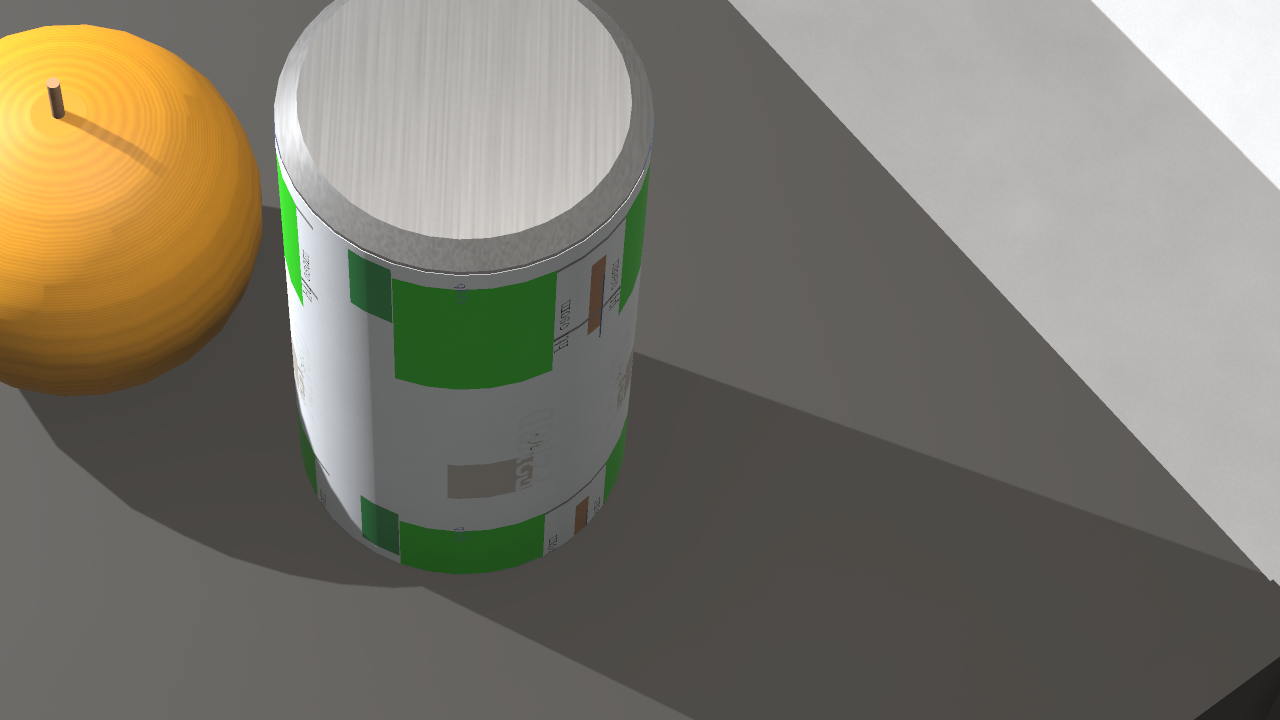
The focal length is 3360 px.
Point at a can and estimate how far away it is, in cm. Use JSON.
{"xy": [463, 269], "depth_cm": 56.7}
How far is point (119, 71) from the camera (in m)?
0.65
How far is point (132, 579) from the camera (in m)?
0.67
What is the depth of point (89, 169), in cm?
63.5
